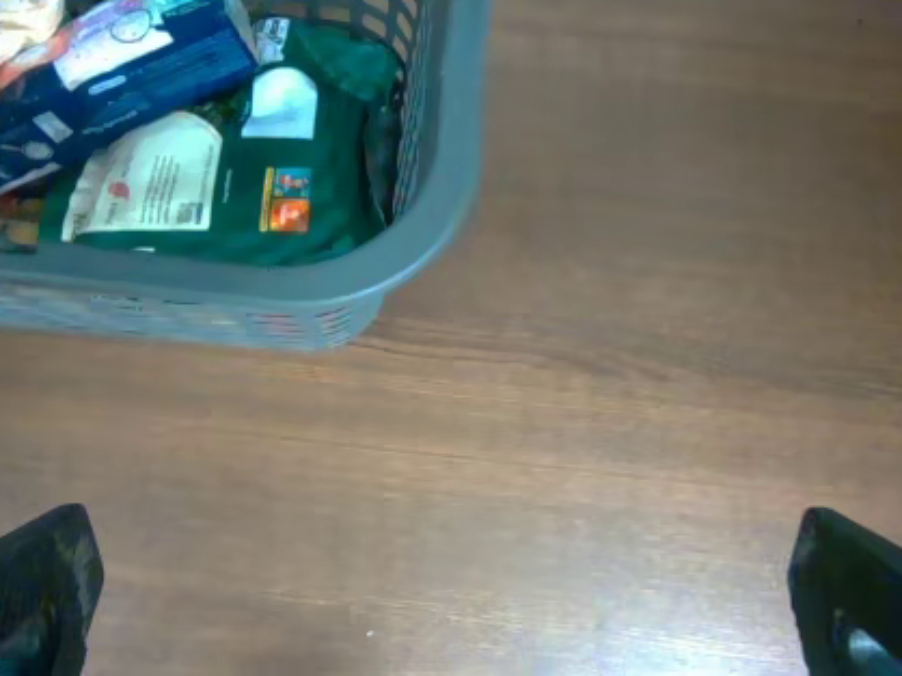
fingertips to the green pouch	37.4 centimetres
